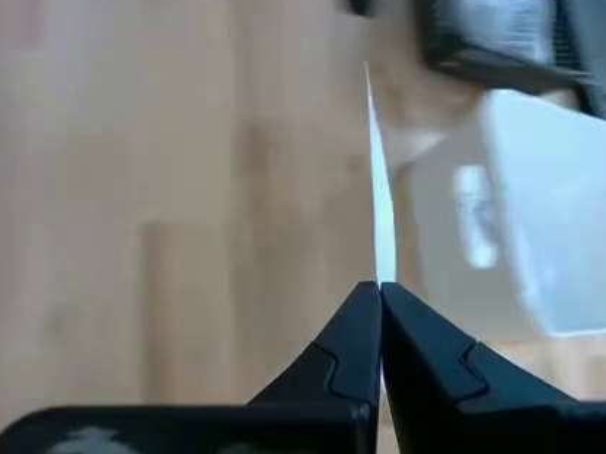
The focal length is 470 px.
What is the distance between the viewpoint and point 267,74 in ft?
0.940

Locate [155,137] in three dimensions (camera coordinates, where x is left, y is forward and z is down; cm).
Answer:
(7.3, 24.3, -4.4)

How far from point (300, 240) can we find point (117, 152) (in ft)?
0.333

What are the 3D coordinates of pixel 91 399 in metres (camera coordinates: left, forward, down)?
(0.085, 0.198, 0.069)

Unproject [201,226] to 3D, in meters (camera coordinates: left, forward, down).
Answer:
(0.049, 0.240, 0.000)

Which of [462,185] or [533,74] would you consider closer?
[462,185]

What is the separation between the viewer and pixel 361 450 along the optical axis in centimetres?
3.7

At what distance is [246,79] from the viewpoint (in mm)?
279

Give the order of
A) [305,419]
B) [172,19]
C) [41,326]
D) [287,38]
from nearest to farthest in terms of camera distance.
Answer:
[305,419] < [41,326] < [172,19] < [287,38]

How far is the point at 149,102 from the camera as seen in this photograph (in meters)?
0.247

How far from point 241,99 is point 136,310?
12.9 centimetres

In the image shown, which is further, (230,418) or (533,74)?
(533,74)

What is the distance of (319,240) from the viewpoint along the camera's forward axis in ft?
0.883

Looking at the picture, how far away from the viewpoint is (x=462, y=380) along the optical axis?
0.062 meters

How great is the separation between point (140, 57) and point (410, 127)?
0.177 meters

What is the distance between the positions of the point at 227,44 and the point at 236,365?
180mm

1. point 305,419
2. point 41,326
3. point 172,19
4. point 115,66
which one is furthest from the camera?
point 172,19

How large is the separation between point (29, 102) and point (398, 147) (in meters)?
0.210

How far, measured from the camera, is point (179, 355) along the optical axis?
8.57 inches

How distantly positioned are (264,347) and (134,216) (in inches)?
3.44

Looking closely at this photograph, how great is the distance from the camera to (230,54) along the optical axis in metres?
0.279

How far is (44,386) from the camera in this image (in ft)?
0.631

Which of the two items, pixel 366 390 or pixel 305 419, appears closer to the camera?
pixel 305 419
